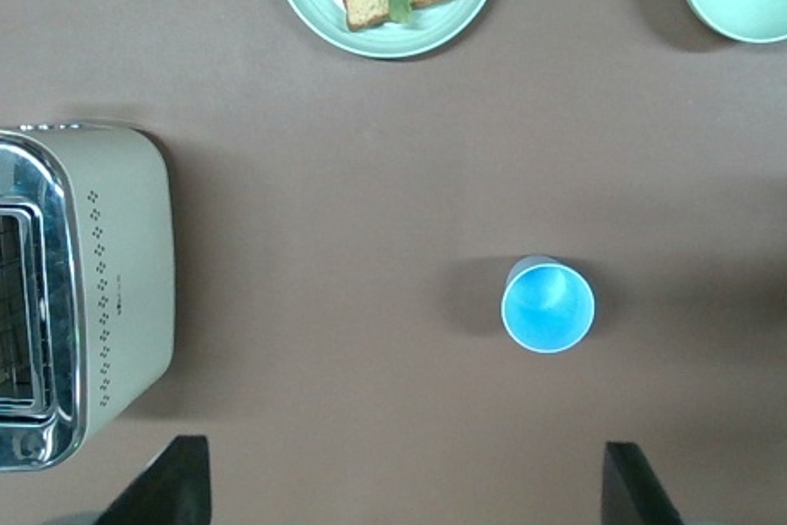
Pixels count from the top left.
**Question:** Along the approach direction, how far must the gripper still advance to reach the toaster, in inches? A rough figure will do. Tell me briefly.
**Answer:** About 12 inches, forward only.

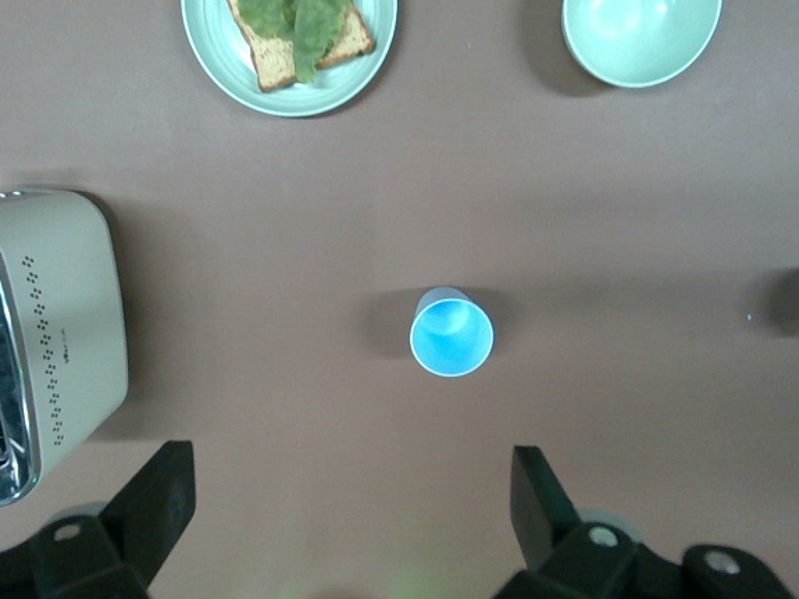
**Question:** Along the approach direction, how far must the gripper still advance to reach the blue cup located at (453, 334), in inches? A rough figure will do. Tell me briefly.
**Answer:** About 16 inches, forward only.

